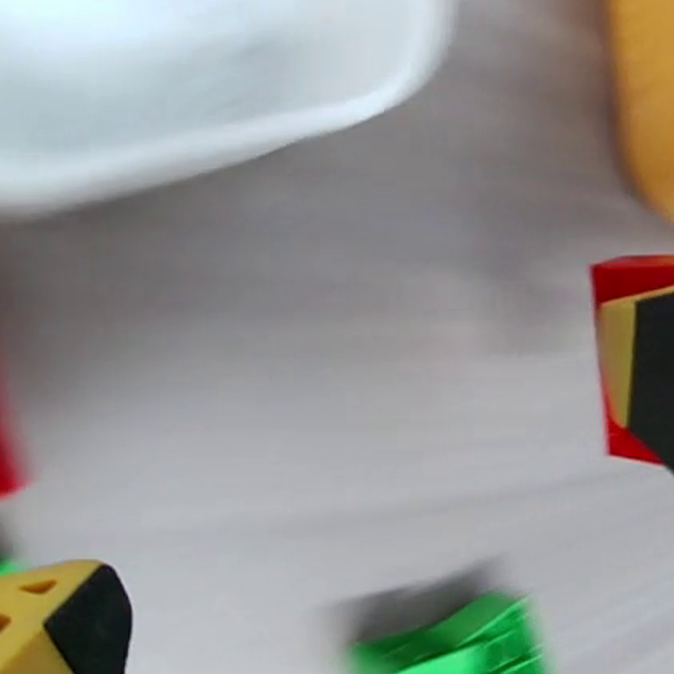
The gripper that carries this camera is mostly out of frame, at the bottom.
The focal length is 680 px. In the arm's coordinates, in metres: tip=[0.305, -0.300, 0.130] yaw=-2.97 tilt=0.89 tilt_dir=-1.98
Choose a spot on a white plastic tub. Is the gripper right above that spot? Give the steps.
White plastic tub: at (88, 10)
Spot straight below the gripper: (173, 532)
Error right in the image ~ -0.047 m
Error up in the image ~ 0.160 m
Image right, in the arm's axes = (cos(yaw), sin(yaw)) = (cos(-2.97), sin(-2.97)) = (-0.985, -0.171)
Image up, in the arm's axes = (-sin(yaw), cos(yaw)) = (0.171, -0.985)
Move = error right * image right + error up * image up = -0.047 * (-0.985, -0.171) + 0.160 * (0.171, -0.985) = (0.074, -0.150) m
Goal = tip + move = (0.305, -0.300) + (0.074, -0.150) = (0.379, -0.450) m
Length of the move = sqrt(0.074**2 + (-0.150)**2) = 0.167 m
Lined up (within 0.02 m)? 0.167 >= 0.02, so no
